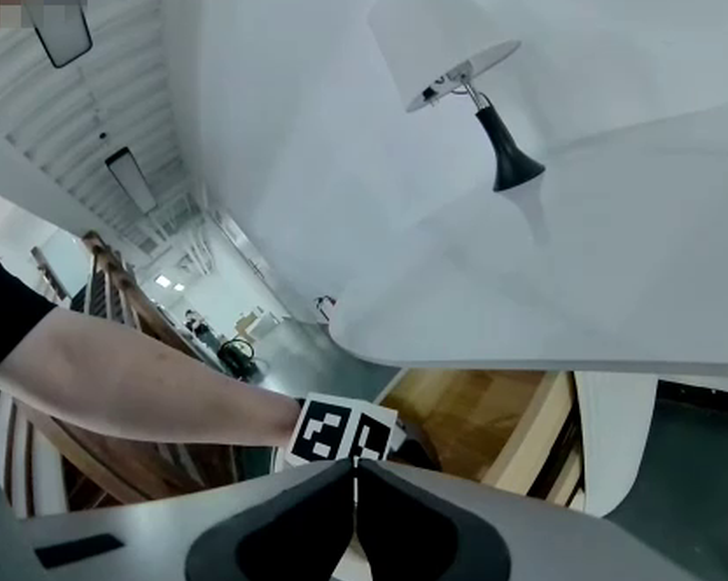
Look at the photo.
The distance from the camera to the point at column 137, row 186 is 194.0 centimetres.
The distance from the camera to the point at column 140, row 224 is 300.3 centimetres.
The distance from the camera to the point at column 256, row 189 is 178.5 centimetres.
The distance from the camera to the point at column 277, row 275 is 300.3 centimetres.
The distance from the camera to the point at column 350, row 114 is 81.2 centimetres.
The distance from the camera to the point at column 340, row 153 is 97.6 centimetres.
